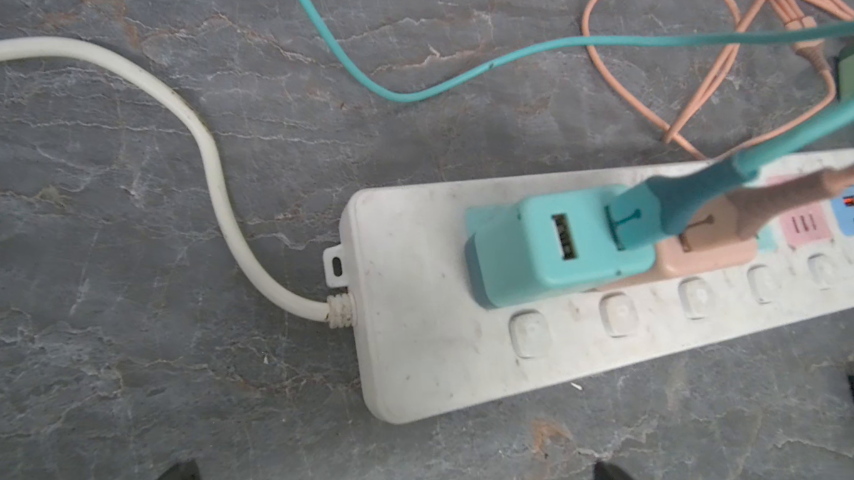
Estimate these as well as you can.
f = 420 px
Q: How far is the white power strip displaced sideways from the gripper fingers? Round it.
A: Right: 2 cm
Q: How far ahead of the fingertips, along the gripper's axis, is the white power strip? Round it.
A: 5 cm
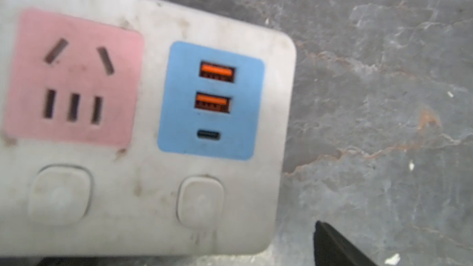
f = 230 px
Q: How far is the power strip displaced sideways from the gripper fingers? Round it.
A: Left: 4 cm
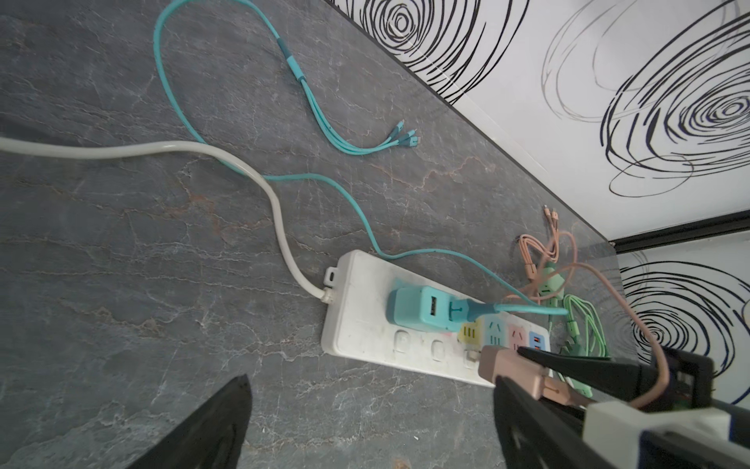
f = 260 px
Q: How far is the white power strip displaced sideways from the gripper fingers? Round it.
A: Left: 1 cm
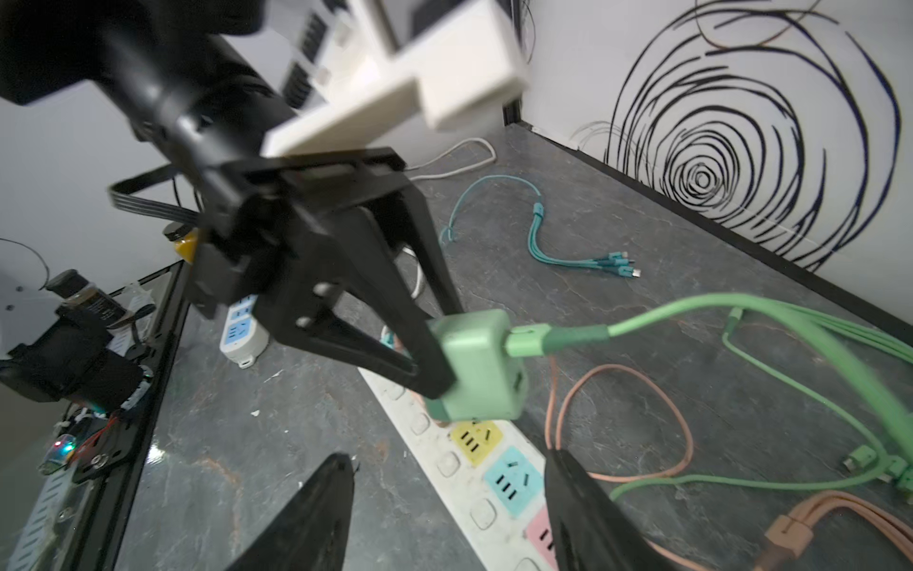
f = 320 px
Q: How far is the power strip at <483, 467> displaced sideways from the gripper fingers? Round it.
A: Right: 3 cm
